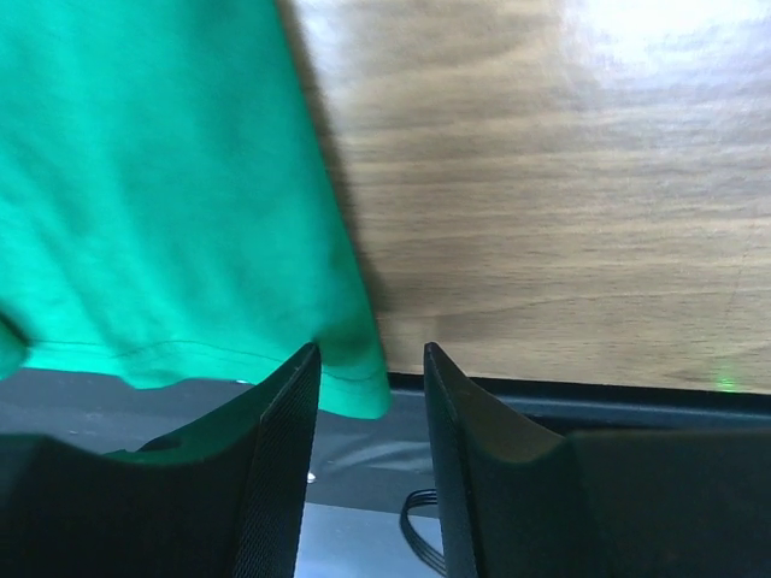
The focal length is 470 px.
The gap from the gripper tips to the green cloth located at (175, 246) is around 6.5 cm.
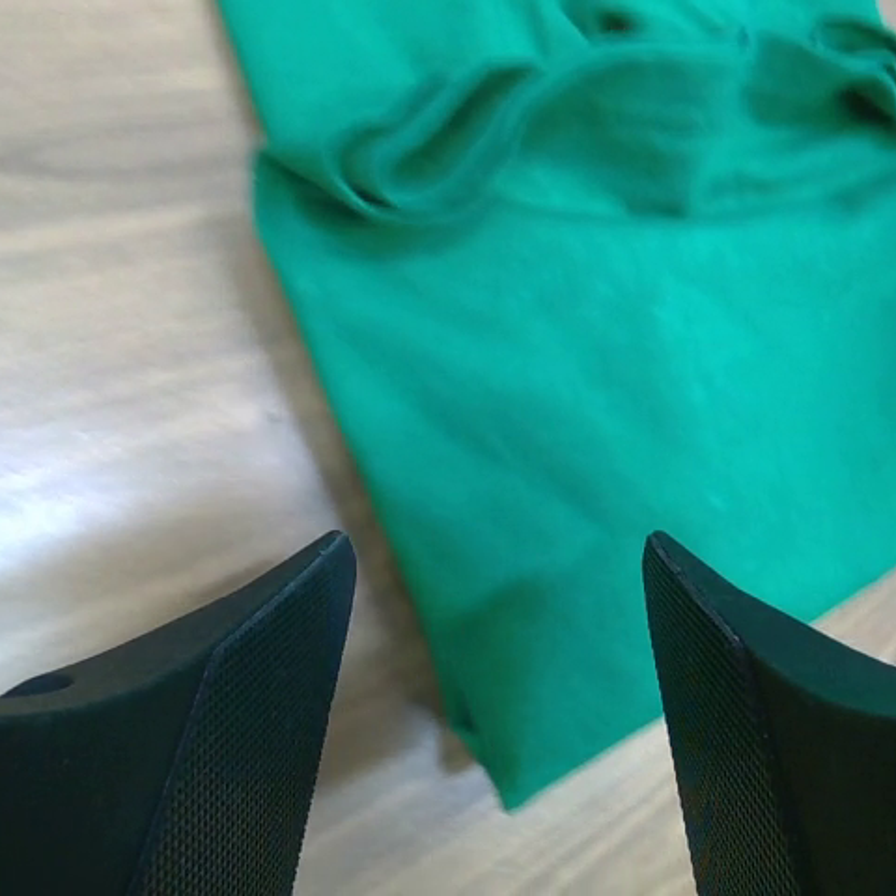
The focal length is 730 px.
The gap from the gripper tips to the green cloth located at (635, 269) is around 8.6 cm.
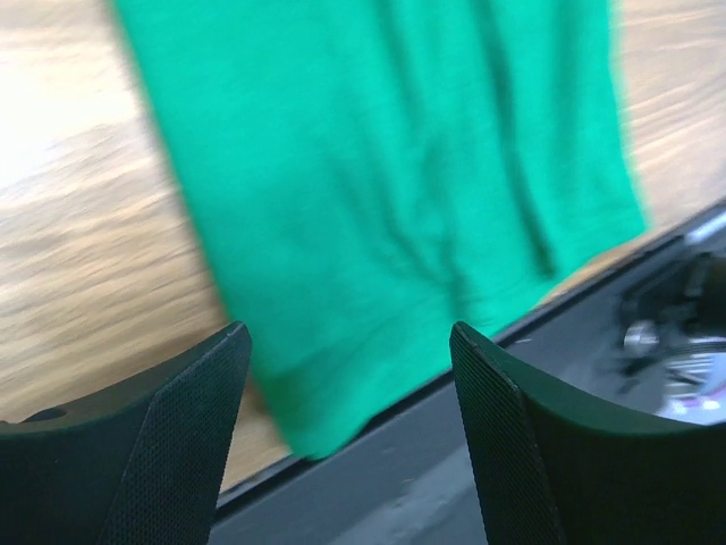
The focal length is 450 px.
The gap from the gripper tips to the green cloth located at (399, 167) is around 8.2 cm.
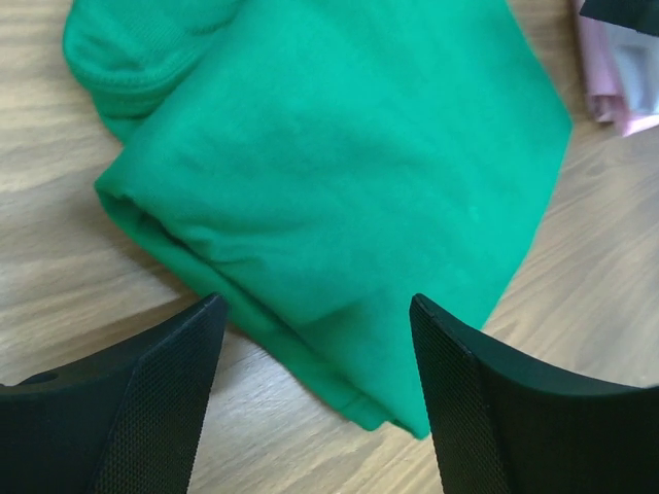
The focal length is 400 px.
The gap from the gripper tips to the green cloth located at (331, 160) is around 5.6 cm.
